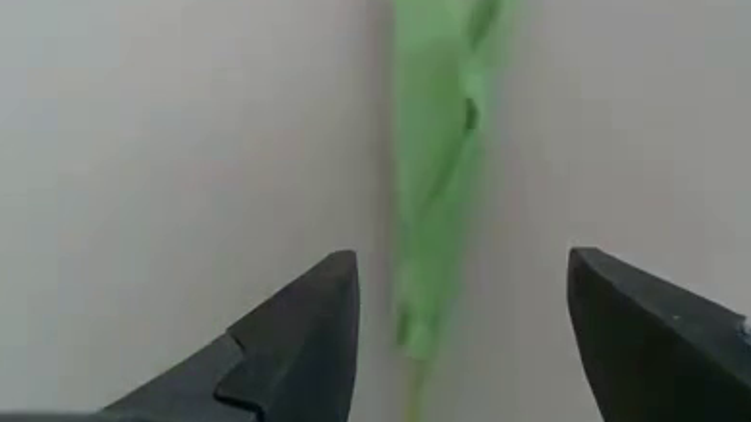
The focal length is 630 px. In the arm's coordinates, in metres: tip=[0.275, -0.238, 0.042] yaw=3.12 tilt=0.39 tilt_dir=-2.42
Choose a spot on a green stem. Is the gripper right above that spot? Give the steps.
Green stem: pixel (432, 187)
Spot straight below the gripper: (396, 240)
Error right in the picture: about 0.009 m
Error up in the picture: about 0.012 m
Picture right, in the arm's axes = (cos(yaw), sin(yaw)) = (cos(3.12), sin(3.12)) = (-1.000, 0.022)
Picture up, in the arm's axes = (-sin(yaw), cos(yaw)) = (-0.022, -1.000)
Move = error right * picture right + error up * picture up = 0.009 * (-1.000, 0.022) + 0.012 * (-0.022, -1.000) = (-0.009, -0.012) m
Goal = tip + move = (0.275, -0.238) + (-0.009, -0.012) = (0.266, -0.250) m
Distance to move = sqrt((-0.009)^2 + (-0.012)^2) = 0.015 m
Lined up (within 0.02 m)? 0.015 < 0.02, so yes
